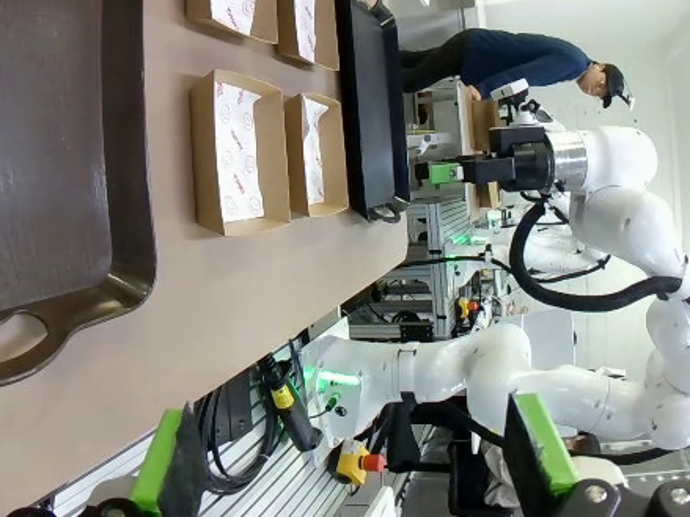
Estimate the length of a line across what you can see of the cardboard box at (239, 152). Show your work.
Actual size ≈ 15.7 cm
Endpoints: (235, 75), (244, 233)
Apparent size = √((244 - 235)² + (233 - 75)²) = 158 px
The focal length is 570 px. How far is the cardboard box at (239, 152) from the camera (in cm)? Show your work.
Depth = focal length × actual size / apparent size = 570 × 15.7 / 158 = 56.6 cm
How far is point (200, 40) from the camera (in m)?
0.501
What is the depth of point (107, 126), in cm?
36.7
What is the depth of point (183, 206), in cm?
46.8
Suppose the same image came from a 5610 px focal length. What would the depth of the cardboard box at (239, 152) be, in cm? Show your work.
Depth = focal length × actual size / apparent size = 5610 × 15.7 / 158 = 557.4 cm
